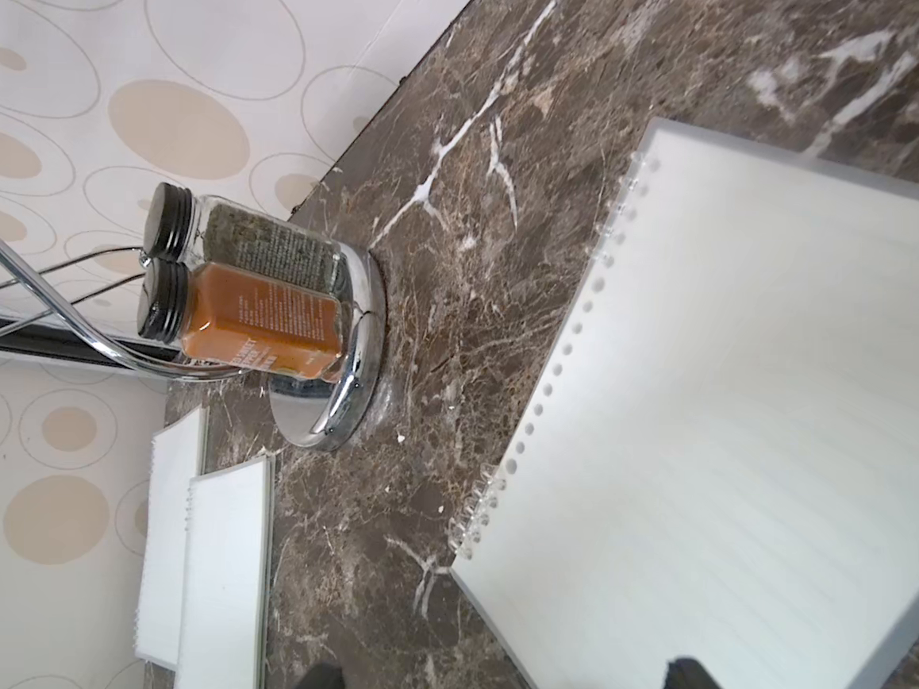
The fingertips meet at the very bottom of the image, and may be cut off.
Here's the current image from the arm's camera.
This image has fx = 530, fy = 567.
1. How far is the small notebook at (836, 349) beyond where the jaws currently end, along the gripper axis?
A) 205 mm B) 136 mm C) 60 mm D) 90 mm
D
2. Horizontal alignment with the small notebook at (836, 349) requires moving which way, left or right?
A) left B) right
B
